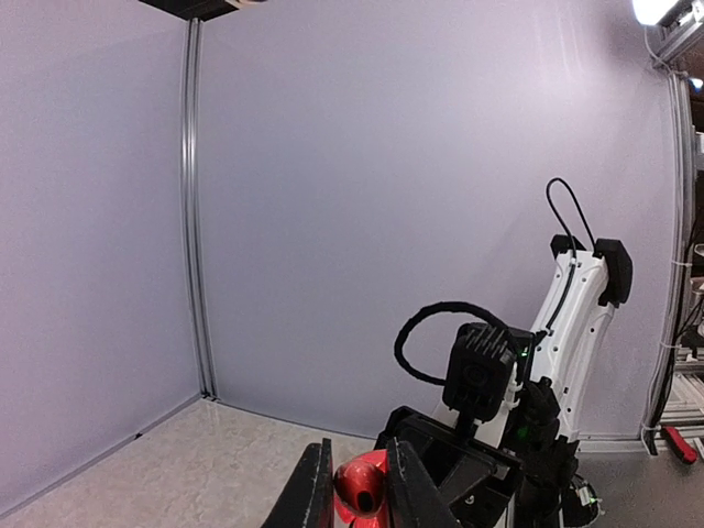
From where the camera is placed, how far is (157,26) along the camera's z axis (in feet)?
2.286

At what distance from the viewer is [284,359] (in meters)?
0.842

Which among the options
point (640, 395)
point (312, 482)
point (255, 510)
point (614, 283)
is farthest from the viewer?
point (640, 395)

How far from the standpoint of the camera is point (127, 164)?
0.687m

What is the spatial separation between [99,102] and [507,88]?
763 millimetres

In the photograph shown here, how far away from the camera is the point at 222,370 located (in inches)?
36.07

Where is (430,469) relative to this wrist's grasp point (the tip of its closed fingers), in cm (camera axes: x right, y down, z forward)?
(4.7, 7.8, 12.4)

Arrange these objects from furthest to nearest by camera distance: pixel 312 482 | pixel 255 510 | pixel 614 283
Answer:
1. pixel 255 510
2. pixel 614 283
3. pixel 312 482

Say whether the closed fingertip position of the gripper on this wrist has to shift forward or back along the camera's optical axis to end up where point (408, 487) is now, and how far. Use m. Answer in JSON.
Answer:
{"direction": "back", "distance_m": 0.025}

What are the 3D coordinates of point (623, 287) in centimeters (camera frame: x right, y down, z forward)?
(33.2, 2.8, 39.8)

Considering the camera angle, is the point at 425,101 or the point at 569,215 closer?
the point at 569,215

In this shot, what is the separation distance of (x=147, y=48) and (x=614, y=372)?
116.6 cm

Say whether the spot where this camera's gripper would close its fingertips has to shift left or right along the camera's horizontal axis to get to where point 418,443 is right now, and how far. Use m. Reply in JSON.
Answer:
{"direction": "right", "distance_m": 0.039}

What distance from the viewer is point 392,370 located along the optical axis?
29.70 inches

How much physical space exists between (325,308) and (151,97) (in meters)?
0.602

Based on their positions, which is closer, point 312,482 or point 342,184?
point 312,482

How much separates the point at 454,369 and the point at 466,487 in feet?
0.226

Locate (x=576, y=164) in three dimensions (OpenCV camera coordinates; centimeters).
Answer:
(38.5, -17.2, 57.9)

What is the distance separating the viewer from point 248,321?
2.832ft

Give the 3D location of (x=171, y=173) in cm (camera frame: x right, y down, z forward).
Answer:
(-41.7, -20.9, 80.8)

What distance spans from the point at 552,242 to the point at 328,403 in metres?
0.586

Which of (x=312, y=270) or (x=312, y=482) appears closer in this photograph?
(x=312, y=482)

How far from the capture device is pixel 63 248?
559mm

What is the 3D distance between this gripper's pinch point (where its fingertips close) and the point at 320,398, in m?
0.774

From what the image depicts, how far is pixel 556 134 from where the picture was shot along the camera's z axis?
584mm

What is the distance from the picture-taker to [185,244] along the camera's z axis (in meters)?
0.867

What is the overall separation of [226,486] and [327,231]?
0.509 metres
